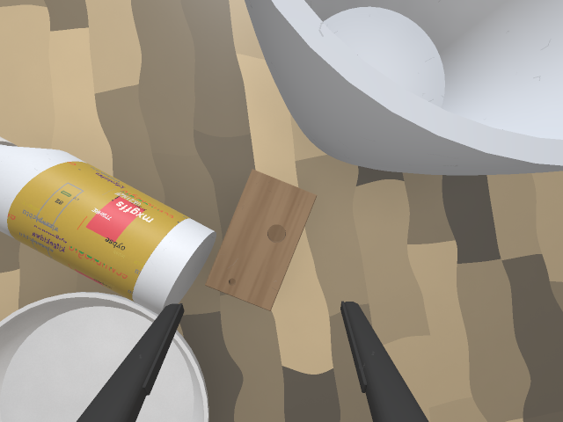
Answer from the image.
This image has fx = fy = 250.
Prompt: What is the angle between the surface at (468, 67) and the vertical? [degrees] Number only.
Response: 15

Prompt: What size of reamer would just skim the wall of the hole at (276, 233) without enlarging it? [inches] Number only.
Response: 0.4

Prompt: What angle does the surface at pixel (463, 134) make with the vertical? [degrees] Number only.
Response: 90

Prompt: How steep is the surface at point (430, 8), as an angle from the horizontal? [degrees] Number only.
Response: 75

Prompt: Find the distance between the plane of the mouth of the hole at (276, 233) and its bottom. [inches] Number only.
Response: 0.3

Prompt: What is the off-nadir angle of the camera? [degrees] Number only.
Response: 1

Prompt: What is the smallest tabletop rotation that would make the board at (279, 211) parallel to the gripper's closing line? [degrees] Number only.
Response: 67

